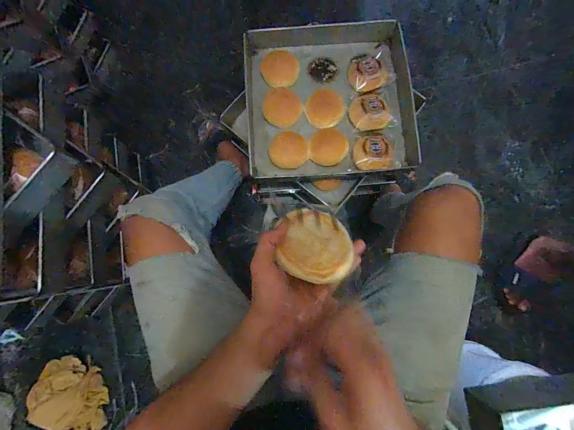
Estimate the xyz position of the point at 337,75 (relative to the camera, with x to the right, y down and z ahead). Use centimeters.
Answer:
(13.9, -38.5, 74.5)

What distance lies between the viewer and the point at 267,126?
0.732m

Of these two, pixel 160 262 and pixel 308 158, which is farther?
pixel 308 158

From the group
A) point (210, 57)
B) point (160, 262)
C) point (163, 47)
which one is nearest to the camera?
point (160, 262)

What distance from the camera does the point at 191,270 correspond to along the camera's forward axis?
468 millimetres

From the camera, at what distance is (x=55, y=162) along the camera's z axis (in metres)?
0.434

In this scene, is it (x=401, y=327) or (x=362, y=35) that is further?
(x=362, y=35)

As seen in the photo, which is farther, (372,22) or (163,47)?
(372,22)

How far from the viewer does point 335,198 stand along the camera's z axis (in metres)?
0.742

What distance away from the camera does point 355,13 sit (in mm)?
733

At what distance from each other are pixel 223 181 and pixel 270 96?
0.261 meters

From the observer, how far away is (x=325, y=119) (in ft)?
2.362

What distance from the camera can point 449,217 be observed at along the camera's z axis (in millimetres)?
434

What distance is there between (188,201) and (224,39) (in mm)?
450

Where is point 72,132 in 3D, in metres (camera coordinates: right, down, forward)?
(-0.430, -0.167, 0.544)

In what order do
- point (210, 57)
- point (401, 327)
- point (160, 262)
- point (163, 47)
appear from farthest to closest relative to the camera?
point (210, 57)
point (163, 47)
point (160, 262)
point (401, 327)

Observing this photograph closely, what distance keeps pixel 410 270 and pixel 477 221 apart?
13.0cm

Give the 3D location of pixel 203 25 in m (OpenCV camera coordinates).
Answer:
(-0.203, -0.464, 0.662)

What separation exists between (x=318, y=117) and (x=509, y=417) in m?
0.741

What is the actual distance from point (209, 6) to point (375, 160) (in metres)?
0.542

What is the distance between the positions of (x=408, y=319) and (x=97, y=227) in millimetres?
631

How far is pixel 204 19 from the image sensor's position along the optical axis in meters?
0.656

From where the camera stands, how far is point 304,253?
318 mm
